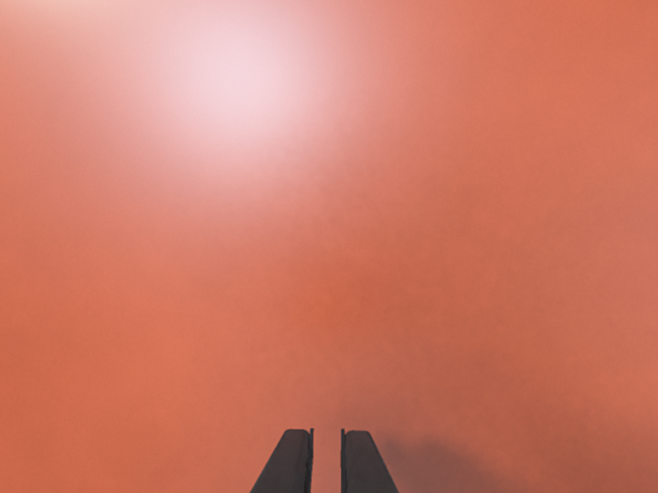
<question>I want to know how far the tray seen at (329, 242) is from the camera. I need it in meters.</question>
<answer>0.149 m</answer>
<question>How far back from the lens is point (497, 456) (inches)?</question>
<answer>6.3 in</answer>
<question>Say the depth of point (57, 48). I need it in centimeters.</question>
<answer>14.2 cm</answer>
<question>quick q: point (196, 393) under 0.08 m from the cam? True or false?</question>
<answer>False</answer>
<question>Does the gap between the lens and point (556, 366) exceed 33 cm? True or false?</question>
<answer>False</answer>
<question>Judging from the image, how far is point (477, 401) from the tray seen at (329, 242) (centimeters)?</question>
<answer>6.6 cm</answer>
